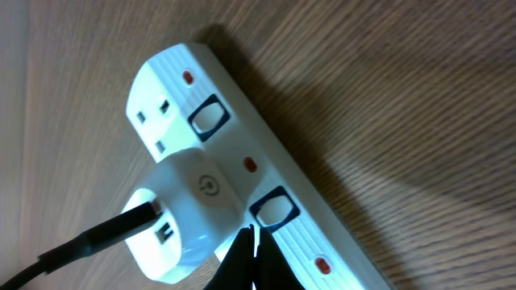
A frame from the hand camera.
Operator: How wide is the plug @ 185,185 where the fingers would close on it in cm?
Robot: around 4.2 cm
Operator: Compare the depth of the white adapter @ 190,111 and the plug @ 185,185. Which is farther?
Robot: the white adapter
